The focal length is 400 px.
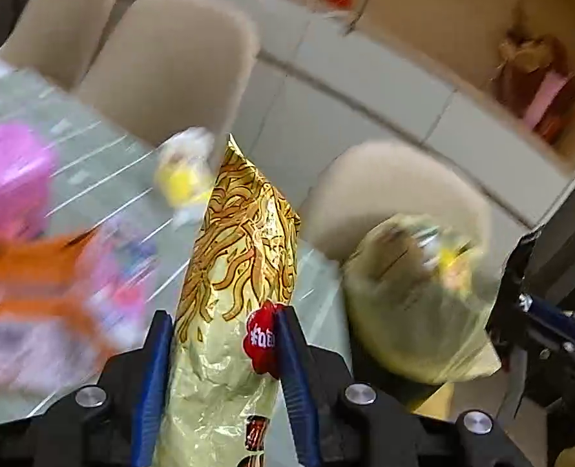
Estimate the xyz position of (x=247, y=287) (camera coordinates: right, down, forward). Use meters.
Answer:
(-0.012, 0.016, 0.119)

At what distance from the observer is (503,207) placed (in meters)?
1.010

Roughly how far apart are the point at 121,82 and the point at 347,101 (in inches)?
23.93

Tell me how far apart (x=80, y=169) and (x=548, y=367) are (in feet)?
1.572

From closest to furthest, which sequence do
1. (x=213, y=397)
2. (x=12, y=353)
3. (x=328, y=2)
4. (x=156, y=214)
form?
1. (x=213, y=397)
2. (x=12, y=353)
3. (x=156, y=214)
4. (x=328, y=2)

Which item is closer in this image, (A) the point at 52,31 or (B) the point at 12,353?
(B) the point at 12,353

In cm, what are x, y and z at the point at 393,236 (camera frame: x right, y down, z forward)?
(14.0, 0.4, 51.3)

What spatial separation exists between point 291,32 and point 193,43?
273mm

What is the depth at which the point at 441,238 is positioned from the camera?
1.995ft

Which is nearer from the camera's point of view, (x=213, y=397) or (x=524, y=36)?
(x=213, y=397)

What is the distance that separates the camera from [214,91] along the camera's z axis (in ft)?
2.950

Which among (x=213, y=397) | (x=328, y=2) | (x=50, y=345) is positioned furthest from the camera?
(x=328, y=2)

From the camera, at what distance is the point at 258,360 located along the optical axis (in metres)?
0.113

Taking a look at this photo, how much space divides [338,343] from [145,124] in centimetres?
84.3

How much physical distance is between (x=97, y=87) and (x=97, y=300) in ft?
2.881

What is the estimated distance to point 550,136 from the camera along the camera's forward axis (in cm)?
101.6

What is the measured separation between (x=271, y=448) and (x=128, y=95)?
0.942m

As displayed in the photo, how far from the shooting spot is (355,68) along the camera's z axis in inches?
38.22

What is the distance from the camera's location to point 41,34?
3.300ft

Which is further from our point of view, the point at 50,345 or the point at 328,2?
the point at 328,2

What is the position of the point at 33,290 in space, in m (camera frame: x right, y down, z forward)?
(-0.202, 0.047, 0.270)

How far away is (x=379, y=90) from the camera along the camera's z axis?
0.979 metres

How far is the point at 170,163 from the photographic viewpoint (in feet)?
1.407
